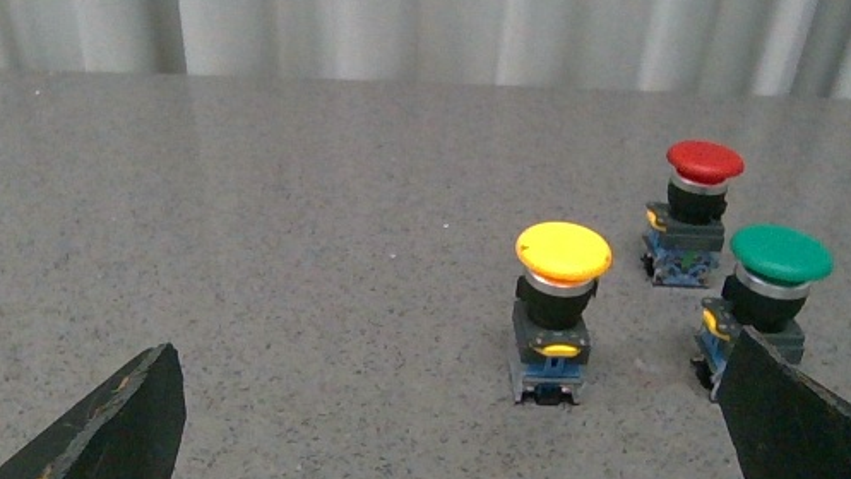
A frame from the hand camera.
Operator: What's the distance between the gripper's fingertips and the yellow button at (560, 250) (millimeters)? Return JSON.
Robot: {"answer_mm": 187}
